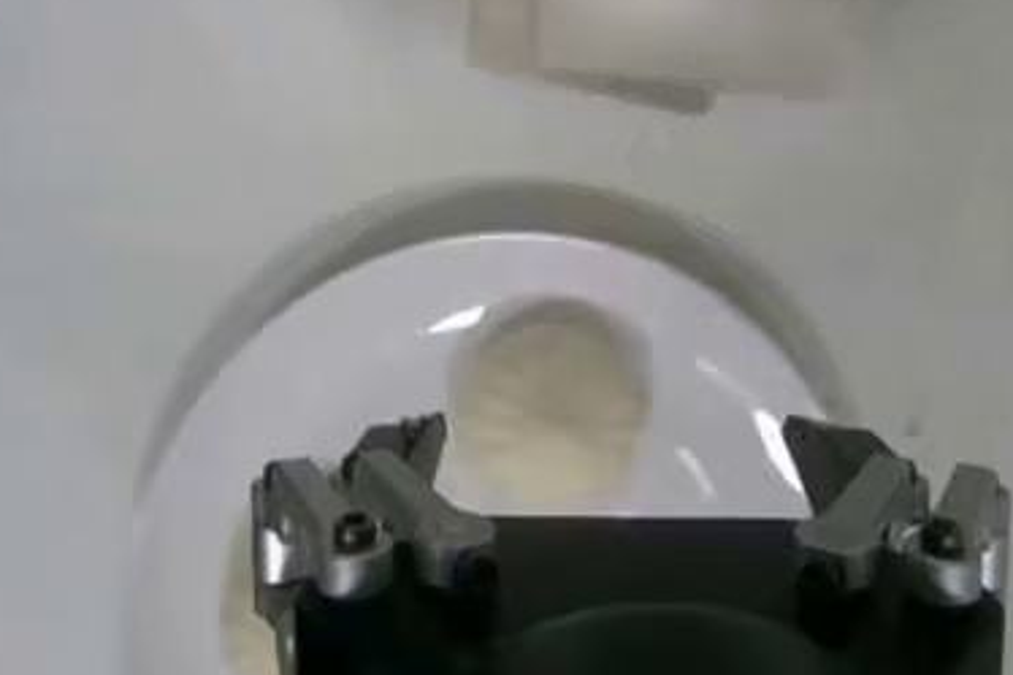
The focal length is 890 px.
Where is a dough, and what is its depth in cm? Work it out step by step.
Pixel: (551, 391)
Edge pixels: (517, 499), (582, 304)
Size in the image = √((582 - 517)² + (499 - 304)²) = 206 px
Real size ≈ 9.0 cm
Depth = focal length · real size / size in the image = 890 · 9.0 / 206 = 38.9 cm
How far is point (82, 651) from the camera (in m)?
0.361
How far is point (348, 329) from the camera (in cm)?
37.2
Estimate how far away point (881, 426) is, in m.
0.418
